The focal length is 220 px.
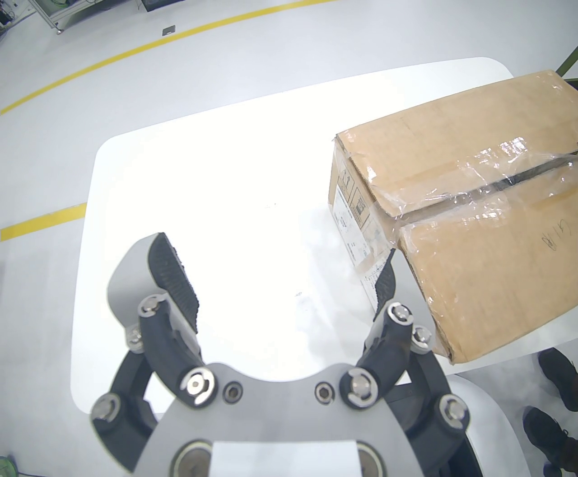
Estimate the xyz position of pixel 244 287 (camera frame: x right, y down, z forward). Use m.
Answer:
(-0.062, 0.080, 0.366)

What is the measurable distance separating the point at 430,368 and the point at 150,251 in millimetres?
122

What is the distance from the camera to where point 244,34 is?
59.86 inches

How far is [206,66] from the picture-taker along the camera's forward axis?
4.779ft

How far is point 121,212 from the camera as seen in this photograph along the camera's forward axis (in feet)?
1.46

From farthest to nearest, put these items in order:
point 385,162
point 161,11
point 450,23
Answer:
point 161,11, point 450,23, point 385,162

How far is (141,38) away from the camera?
1670 millimetres

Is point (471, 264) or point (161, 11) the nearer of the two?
point (471, 264)

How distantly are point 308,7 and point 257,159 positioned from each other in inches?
78.46

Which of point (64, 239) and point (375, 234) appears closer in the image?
point (375, 234)

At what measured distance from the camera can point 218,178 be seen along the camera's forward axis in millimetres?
436

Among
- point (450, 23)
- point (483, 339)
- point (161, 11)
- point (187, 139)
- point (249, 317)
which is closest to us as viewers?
point (483, 339)

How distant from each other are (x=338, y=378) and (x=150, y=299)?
0.07 metres

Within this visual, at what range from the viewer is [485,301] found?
6.53 inches

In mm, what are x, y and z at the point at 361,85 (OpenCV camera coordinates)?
(177, -340, 458)

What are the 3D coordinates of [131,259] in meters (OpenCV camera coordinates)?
(-0.065, 0.008, 0.091)

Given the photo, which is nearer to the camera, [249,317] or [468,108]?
[468,108]

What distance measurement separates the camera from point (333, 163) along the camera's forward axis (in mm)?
269

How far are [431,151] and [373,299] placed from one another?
20.7cm

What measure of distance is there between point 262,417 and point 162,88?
1957mm

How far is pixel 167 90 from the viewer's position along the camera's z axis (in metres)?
1.43

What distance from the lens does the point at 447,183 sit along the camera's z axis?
0.20m

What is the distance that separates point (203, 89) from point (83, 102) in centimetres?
100.5
